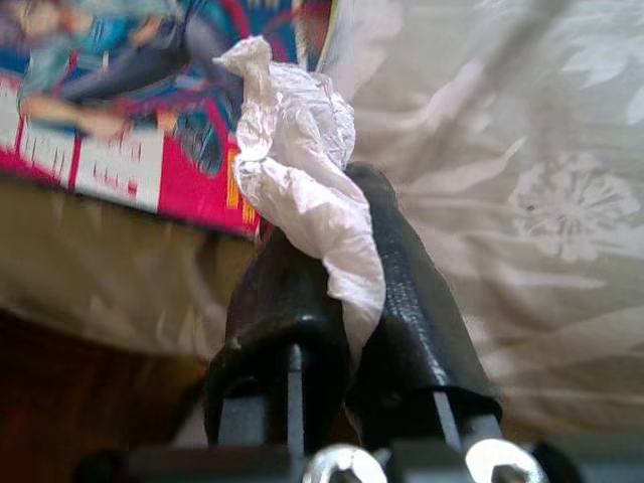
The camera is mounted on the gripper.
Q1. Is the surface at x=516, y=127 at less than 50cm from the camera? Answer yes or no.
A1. Yes.

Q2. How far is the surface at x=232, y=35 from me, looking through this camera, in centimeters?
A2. Approximately 20.7cm.

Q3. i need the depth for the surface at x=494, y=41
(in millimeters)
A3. Approximately 218mm.

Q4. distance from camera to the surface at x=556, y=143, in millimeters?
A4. Approximately 201mm.

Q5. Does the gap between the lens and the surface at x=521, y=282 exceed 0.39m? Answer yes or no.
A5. No.

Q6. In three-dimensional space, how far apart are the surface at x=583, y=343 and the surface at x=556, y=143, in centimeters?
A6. Approximately 9.7cm.

